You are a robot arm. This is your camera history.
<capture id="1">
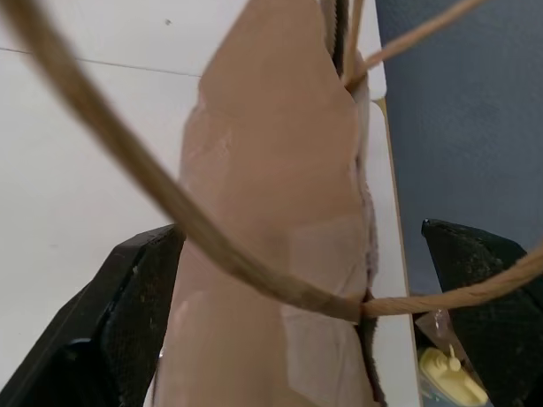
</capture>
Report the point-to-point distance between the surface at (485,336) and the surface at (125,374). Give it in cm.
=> 7.4
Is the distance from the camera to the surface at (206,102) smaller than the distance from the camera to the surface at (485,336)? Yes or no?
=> No.
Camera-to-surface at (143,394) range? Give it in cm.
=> 7.3
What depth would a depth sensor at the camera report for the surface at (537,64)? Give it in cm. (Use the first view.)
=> 32.3
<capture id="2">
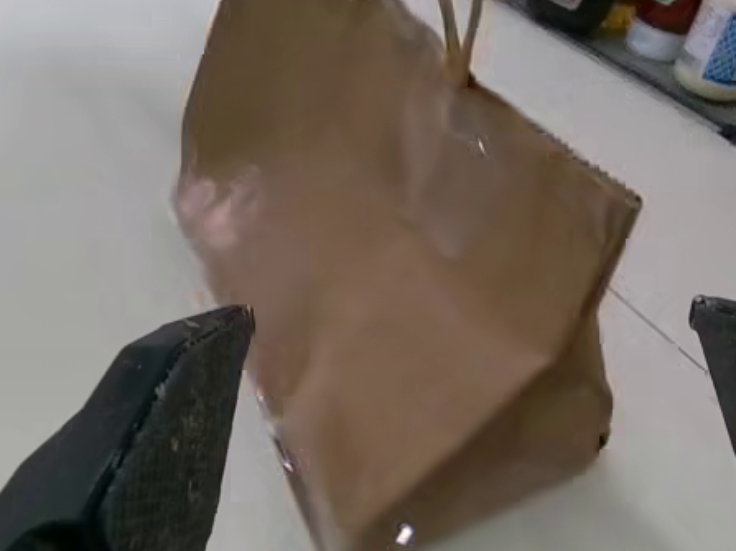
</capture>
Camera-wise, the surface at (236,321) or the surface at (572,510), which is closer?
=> surface at (236,321)
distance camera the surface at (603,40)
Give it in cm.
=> 56.2
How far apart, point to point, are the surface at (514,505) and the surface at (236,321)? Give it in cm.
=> 15.7
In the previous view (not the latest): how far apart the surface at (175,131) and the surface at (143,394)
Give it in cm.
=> 20.3
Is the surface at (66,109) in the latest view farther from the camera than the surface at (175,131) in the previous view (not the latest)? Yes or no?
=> Yes.
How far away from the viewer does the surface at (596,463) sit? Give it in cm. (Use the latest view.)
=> 23.7
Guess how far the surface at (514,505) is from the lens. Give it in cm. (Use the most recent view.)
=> 22.0
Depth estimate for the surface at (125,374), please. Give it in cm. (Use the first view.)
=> 6.5
